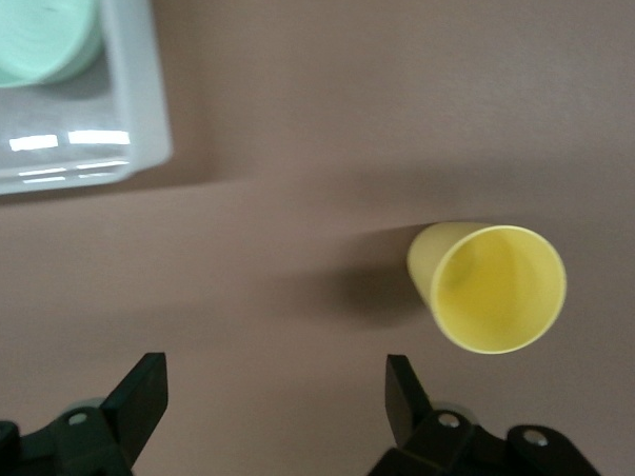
**right shift needed to reach the bowl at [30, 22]?**
no

**how far is the bowl in front of gripper along the direction its pointing**
12.6 centimetres more.

**camera image wise should i go up or down to be aiming at the bowl**
I'd say up.

